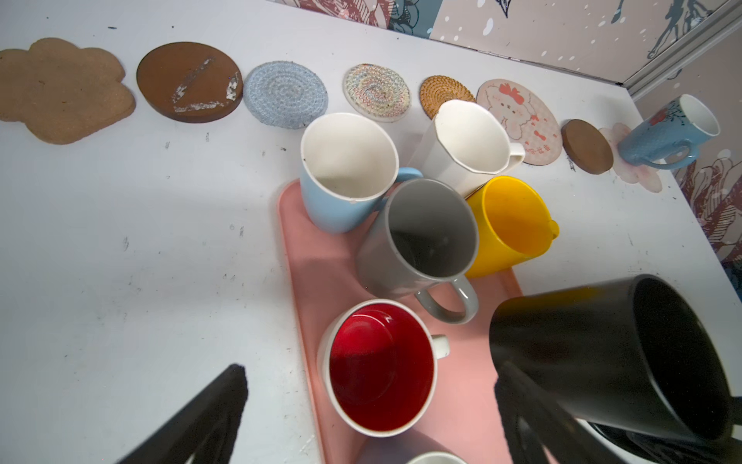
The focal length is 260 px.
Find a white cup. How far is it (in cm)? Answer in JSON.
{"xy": [465, 152], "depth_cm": 30.0}
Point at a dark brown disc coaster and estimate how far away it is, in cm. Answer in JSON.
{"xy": [189, 78], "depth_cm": 31.0}
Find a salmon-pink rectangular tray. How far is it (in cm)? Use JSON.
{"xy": [462, 422], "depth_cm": 26.5}
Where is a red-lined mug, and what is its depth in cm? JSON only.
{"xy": [380, 353], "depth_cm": 26.0}
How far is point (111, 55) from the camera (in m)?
0.301
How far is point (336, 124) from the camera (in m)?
0.234
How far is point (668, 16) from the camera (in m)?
0.532
